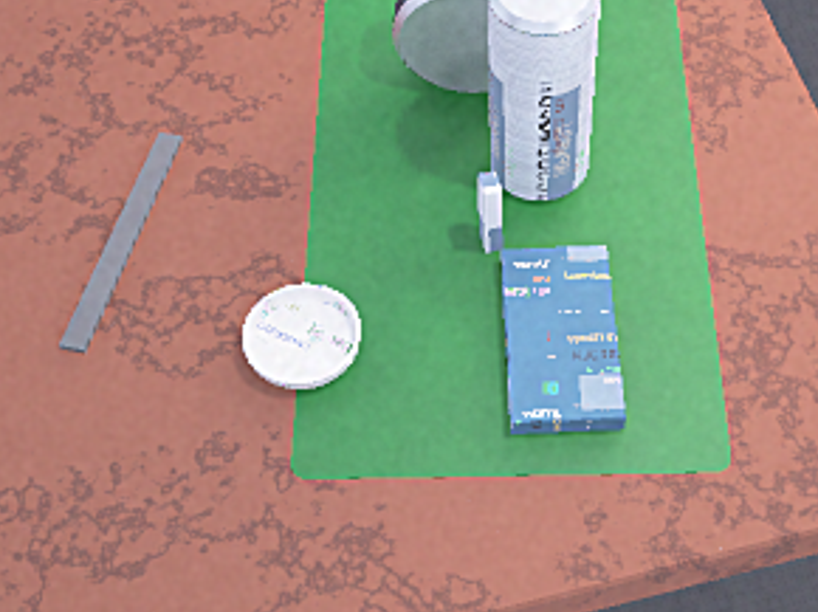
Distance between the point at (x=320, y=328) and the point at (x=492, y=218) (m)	0.10
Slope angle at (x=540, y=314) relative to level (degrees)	0
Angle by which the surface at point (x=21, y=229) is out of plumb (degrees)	90
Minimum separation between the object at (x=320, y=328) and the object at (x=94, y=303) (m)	0.08
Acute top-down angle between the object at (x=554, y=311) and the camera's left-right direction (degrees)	89
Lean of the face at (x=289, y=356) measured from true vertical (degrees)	90
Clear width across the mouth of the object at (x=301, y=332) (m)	0.06
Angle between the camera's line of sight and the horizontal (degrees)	56
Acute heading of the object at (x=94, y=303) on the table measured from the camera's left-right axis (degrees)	75
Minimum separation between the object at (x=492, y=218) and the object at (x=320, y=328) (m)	0.08
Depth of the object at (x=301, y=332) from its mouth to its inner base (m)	0.01
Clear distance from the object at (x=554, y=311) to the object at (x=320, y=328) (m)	0.07
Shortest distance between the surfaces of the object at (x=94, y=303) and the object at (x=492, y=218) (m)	0.18
